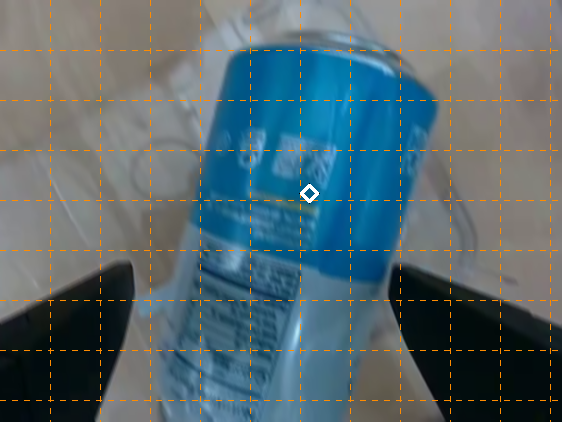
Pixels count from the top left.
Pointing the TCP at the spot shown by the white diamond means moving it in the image up.
